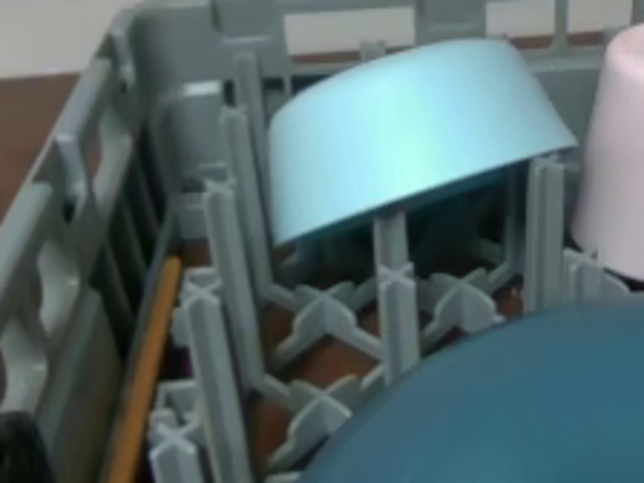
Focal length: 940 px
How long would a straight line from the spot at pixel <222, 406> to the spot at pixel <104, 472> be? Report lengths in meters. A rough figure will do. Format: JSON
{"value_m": 0.07}
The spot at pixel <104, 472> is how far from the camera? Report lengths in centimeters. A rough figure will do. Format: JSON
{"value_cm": 31}
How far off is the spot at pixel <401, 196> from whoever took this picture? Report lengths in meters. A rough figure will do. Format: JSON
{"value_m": 0.29}
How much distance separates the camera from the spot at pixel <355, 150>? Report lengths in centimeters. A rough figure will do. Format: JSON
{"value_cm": 30}
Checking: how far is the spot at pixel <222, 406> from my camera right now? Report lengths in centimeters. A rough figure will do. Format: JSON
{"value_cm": 26}
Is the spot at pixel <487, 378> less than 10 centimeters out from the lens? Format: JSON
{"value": false}
